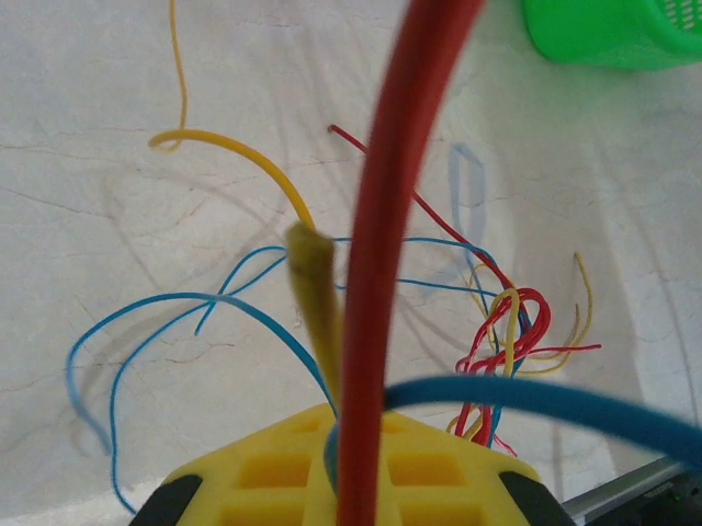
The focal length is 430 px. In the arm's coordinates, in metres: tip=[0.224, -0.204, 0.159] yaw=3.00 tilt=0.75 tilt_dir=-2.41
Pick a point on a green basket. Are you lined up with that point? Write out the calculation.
Green basket: at (618, 33)
Where the gripper would land if lowered vertically: (200, 360)
Gap right in the picture ≈ 0.246 m
Gap up in the picture ≈ 0.206 m
Picture right, in the arm's axes = (cos(yaw), sin(yaw)) = (cos(3.00), sin(3.00)) = (-0.990, 0.141)
Picture up, in the arm's axes = (-sin(yaw), cos(yaw)) = (-0.141, -0.990)
Move = gap right × picture right + gap up × picture up = 0.246 × (-0.990, 0.141) + 0.206 × (-0.141, -0.990) = (-0.273, -0.169) m
New position = tip + move = (0.224, -0.204) + (-0.273, -0.169) = (-0.049, -0.373) m
Length of the move = √((-0.273)² + (-0.169)²) = 0.321 m
Lined up (within 0.02 m)? 0.321 ≥ 0.02, so no
